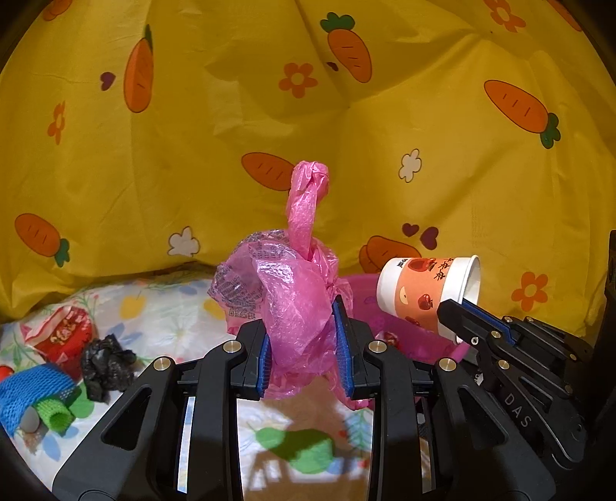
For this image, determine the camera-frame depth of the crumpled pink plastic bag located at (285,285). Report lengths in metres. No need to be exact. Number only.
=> 0.09
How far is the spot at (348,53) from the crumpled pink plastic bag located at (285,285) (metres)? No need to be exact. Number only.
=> 0.49
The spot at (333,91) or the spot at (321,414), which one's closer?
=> spot at (321,414)
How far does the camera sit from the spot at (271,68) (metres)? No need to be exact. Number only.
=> 0.38
